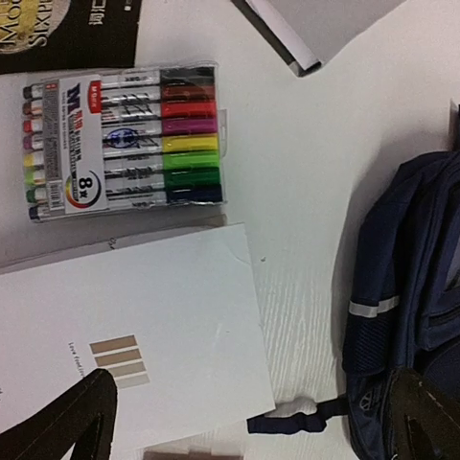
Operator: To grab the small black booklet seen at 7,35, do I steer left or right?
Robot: left
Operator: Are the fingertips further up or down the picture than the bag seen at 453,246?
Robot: Down
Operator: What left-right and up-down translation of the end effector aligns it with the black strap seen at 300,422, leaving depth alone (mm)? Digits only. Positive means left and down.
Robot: [-42, 213]
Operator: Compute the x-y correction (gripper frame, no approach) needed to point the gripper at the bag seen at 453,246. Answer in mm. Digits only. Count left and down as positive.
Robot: [-173, 40]
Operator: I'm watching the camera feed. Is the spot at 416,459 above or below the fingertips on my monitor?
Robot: Below
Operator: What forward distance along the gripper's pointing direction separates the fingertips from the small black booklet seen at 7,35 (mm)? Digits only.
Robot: 145
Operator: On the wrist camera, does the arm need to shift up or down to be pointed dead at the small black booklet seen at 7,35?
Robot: up
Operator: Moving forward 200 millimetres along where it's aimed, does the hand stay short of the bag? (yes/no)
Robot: No
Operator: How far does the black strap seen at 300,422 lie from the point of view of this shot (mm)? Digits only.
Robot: 283
